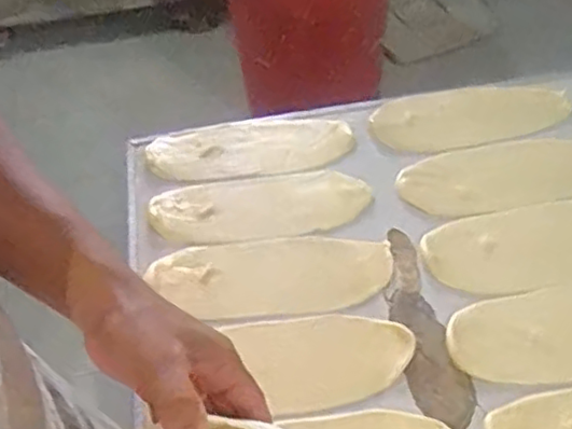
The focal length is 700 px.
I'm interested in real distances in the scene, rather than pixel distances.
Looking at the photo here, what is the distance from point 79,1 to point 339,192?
1.88 meters

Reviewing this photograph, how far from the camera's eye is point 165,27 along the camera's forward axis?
2.29 m

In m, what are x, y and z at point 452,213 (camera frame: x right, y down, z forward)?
(0.162, -0.001, 0.685)

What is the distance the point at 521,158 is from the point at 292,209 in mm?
233

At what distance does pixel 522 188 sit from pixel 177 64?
1790 millimetres

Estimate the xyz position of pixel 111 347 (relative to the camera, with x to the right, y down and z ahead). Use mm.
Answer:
(-101, 77, 399)

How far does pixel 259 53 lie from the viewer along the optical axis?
2.24 m

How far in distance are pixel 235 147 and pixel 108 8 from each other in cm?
171.7

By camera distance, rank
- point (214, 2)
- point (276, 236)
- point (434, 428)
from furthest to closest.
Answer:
point (214, 2), point (276, 236), point (434, 428)

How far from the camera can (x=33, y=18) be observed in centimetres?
232.8

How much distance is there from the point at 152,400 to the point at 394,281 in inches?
12.01

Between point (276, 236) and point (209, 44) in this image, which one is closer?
point (276, 236)

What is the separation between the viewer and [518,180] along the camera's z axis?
2.277 ft

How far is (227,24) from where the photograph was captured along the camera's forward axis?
2.23 meters

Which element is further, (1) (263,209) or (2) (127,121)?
(2) (127,121)

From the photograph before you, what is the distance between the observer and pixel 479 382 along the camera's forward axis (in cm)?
55.1

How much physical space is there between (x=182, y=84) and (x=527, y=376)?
193.5cm

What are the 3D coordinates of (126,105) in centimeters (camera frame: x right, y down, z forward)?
(-54.8, -37.6, 237.3)

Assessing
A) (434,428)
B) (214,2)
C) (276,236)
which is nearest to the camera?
(434,428)

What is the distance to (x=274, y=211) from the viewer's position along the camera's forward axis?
0.70 m

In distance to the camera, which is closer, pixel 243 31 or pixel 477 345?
pixel 477 345

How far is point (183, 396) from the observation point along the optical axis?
0.37 m

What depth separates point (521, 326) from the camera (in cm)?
58.6
